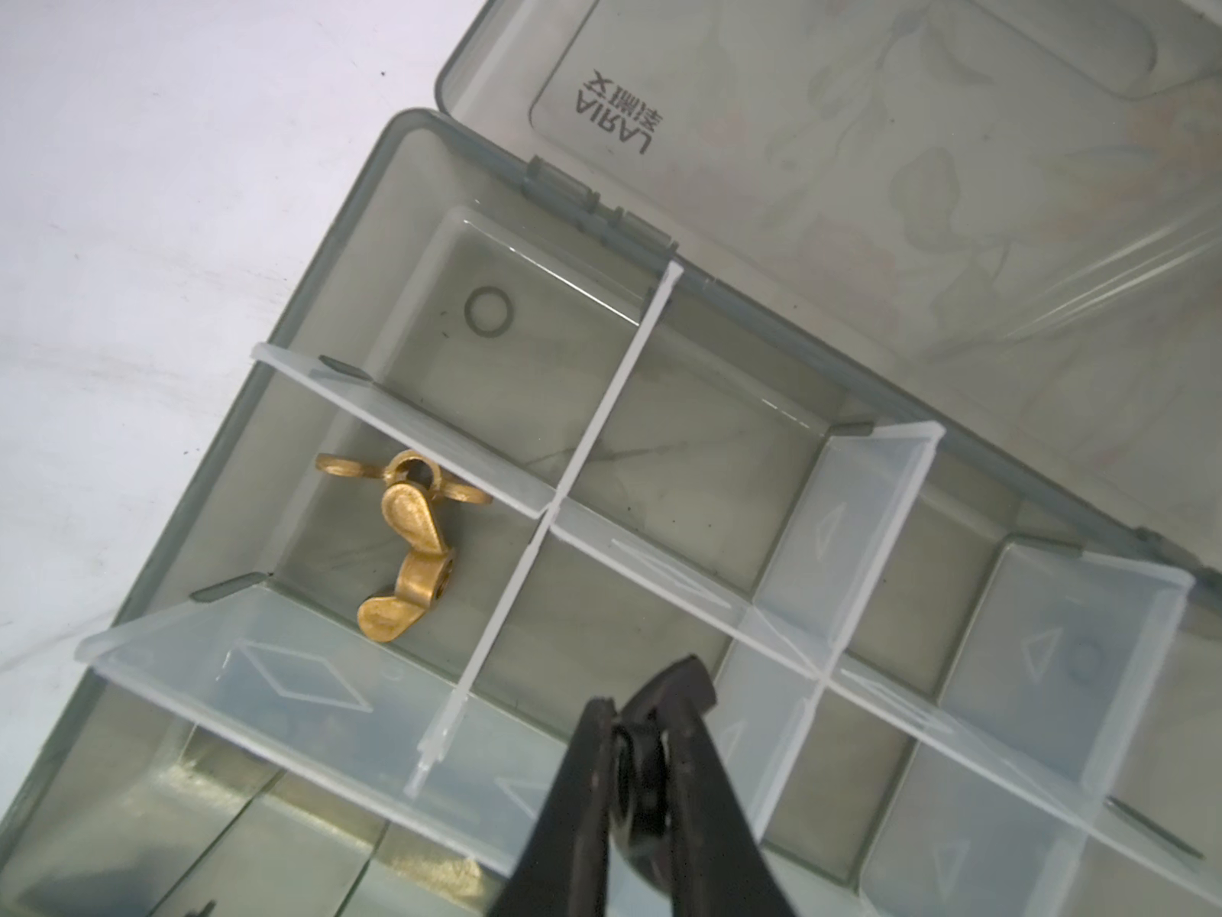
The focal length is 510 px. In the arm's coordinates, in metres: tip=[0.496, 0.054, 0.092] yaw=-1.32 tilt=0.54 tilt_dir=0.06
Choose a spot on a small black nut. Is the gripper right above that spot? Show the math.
Small black nut: pixel (638, 782)
Going straight down, the gripper lands at: (641, 735)
Offset right in the image ≈ -0.003 m
Offset up in the image ≈ 0.001 m
Image right, in the arm's axes = (cos(yaw), sin(yaw)) = (cos(-1.32), sin(-1.32)) = (0.248, -0.969)
Image up, in the arm's axes = (-sin(yaw), cos(yaw)) = (0.969, 0.248)
Move = offset right × image right + offset up × image up = -0.003 × (0.248, -0.969) + 0.001 × (0.969, 0.248) = (0.000, 0.003) m
Goal = tip + move = (0.496, 0.054) + (0.000, 0.003) = (0.496, 0.057) m
Length of the move = √(0.000² + 0.003²) = 0.003 m
Lined up (within 0.02 m)? 0.003 < 0.02, so yes
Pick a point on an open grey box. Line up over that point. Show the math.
Open grey box: pixel (302, 316)
Going straight down, the gripper lands at: (641, 735)
Offset right in the image ≈ -0.079 m
Offset up in the image ≈ 0.079 m
Image right, in the arm's axes = (cos(yaw), sin(yaw)) = (cos(-1.32), sin(-1.32)) = (0.248, -0.969)
Image up, in the arm's axes = (-sin(yaw), cos(yaw)) = (0.969, 0.248)
Move = offset right × image right + offset up × image up = -0.079 × (0.248, -0.969) + 0.079 × (0.969, 0.248) = (0.057, 0.096) m
Goal = tip + move = (0.496, 0.054) + (0.057, 0.096) = (0.553, 0.150) m
Length of the move = √(0.057² + 0.096²) = 0.112 m
Already lined up (within 0.02 m)? 0.112 ≥ 0.02, so no
